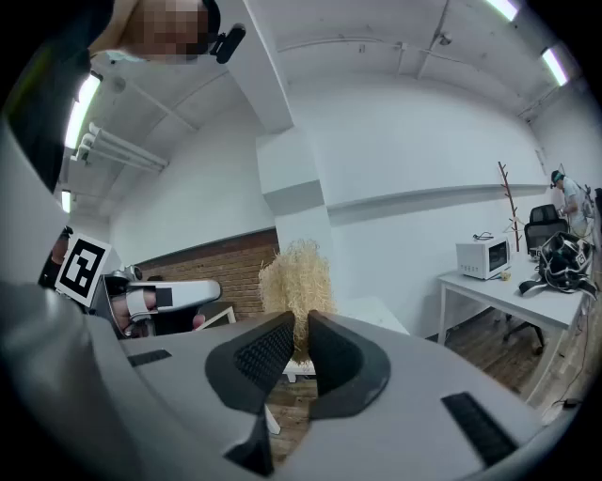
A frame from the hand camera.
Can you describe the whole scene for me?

A wide fisheye view looks past a gripper's dark jaws, which are around a tan, bristly object, into a white-walled room with pipes and lights on the ceiling. On the right, a white table holds a small microwave-like appliance and a pile of black gear, with an office chair and a person behind it. On the left there is another gripper device with a black-and-white square marker, and someone with a blurred face is at the top.

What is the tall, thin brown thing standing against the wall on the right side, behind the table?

It is a branching coat stand.

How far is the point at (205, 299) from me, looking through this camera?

14cm

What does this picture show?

It shows a gripper's view of a tan, bristly item between its jaws in a white-walled workspace with people and a table in view.

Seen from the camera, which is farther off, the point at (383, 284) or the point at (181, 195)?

the point at (181, 195)

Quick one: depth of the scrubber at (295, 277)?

11cm

